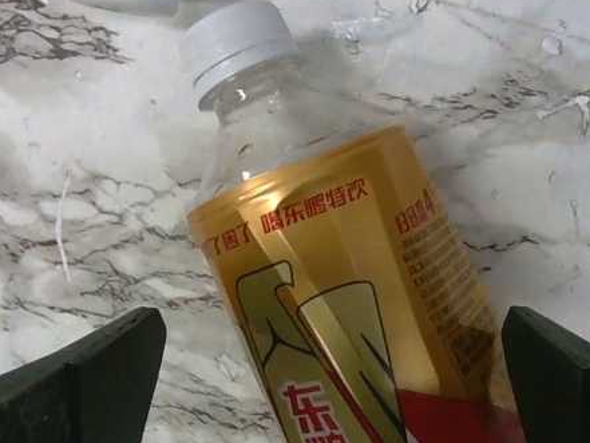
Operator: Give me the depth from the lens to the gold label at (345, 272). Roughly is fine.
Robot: ~13cm
